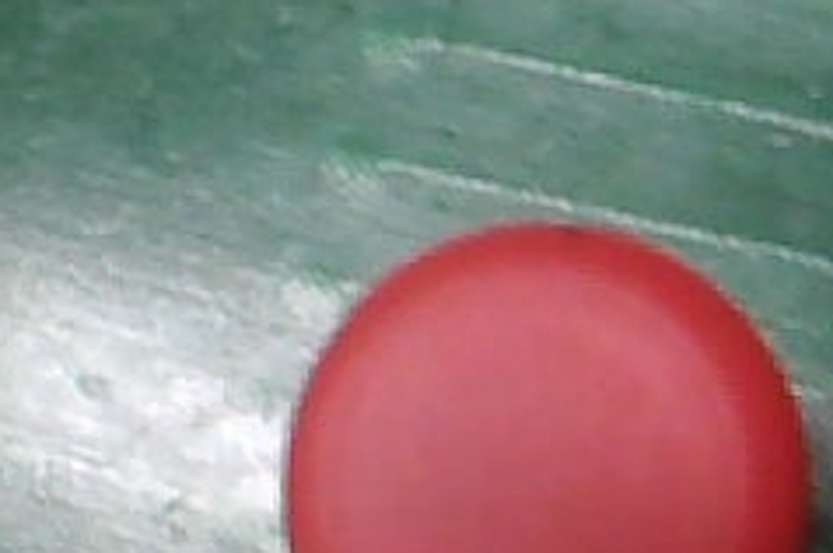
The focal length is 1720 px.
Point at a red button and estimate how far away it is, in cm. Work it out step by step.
Position in the image: (547, 460)
Edge pixels: (288, 491), (806, 491)
Size in the image = 806 - 288 = 518 px
Physical size ≈ 3.4 cm
Distance from the camera = focal length · physical size / size in the image = 1720 · 3.4 / 518 = 11.3 cm
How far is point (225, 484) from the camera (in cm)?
19.7
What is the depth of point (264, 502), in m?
0.197
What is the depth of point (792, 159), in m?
0.198
